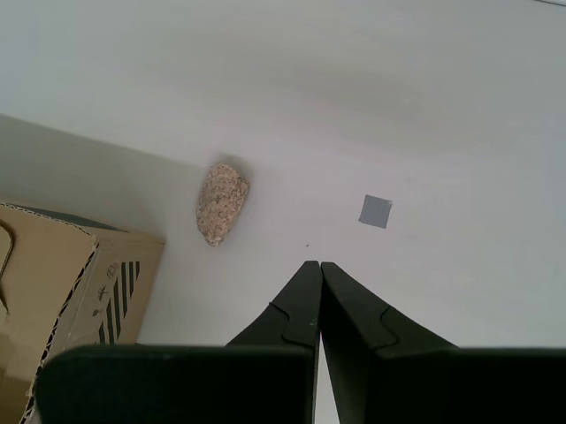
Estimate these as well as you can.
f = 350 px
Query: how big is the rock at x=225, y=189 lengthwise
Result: 6.5 centimeters.
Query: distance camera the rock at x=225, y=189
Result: Roughly 29.7 centimeters from the viewpoint.
